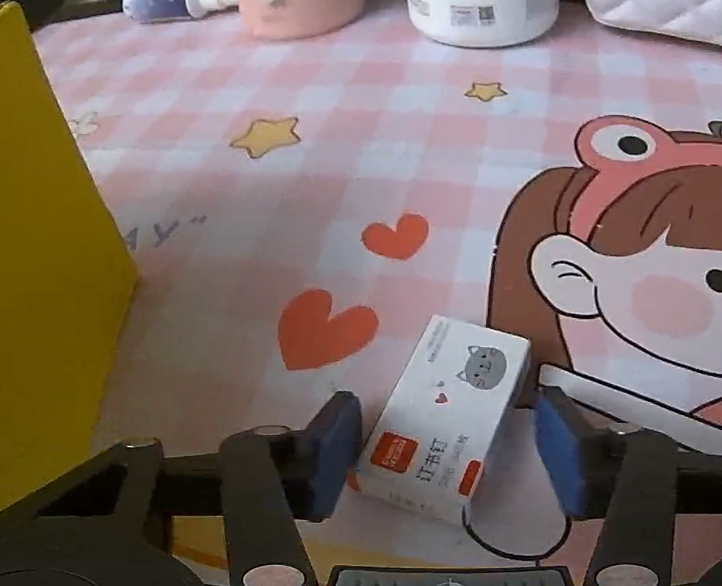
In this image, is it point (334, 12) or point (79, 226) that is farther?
point (334, 12)

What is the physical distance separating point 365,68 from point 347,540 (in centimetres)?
25.6

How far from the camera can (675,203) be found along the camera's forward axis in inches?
8.48

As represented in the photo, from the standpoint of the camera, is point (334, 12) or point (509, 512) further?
point (334, 12)

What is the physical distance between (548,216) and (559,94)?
0.304 ft

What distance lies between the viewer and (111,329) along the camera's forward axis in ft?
0.686

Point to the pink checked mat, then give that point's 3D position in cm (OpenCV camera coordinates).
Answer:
(370, 121), at (0.3, -8.2, 28.3)

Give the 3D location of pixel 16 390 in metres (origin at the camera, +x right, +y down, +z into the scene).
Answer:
(-0.099, 0.028, 0.150)

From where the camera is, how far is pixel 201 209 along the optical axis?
25.8 centimetres

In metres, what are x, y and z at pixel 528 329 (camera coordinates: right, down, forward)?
(0.054, 0.012, 0.188)

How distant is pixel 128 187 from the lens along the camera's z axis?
280mm

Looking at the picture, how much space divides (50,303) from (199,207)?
0.325ft

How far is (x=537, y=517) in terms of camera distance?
0.147 meters

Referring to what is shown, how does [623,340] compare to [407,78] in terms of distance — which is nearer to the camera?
[623,340]

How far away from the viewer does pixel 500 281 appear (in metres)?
0.205

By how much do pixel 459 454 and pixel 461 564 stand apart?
0.029m

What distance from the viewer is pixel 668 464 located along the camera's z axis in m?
0.084

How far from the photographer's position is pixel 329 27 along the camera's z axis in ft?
1.179
